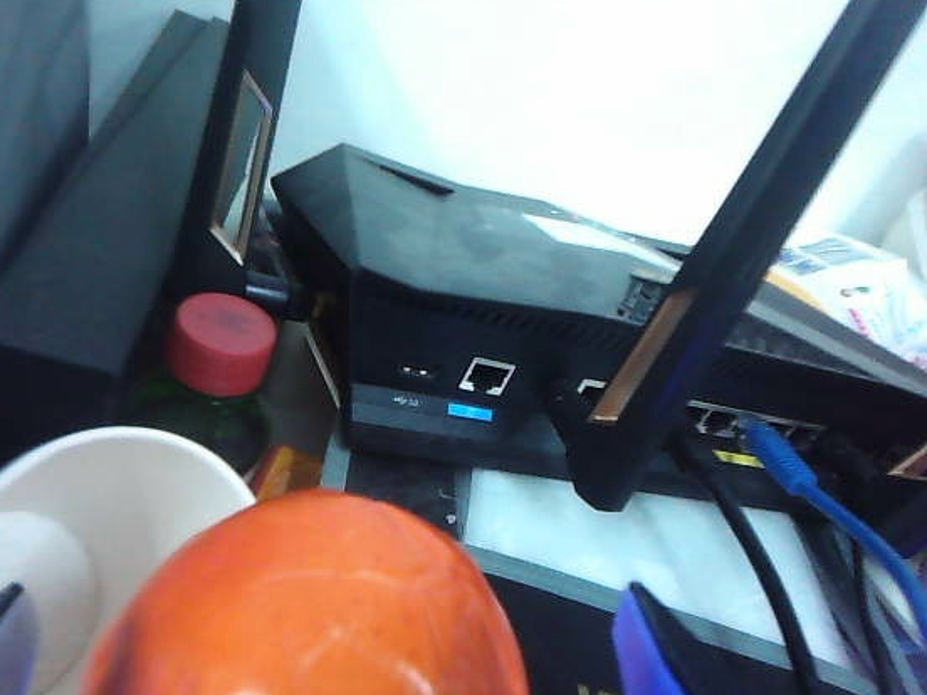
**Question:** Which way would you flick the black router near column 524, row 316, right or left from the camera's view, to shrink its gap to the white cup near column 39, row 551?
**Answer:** left

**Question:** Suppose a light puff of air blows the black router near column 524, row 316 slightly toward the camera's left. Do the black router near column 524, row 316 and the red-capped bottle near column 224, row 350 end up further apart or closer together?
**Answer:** closer together

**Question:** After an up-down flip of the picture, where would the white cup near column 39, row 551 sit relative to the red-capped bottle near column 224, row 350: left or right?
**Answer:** left

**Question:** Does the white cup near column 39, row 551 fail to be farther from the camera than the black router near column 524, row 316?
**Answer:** yes

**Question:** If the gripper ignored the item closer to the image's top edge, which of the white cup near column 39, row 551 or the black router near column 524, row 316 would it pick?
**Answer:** the white cup

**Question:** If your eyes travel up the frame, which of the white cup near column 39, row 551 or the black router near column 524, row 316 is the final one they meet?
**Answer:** the black router

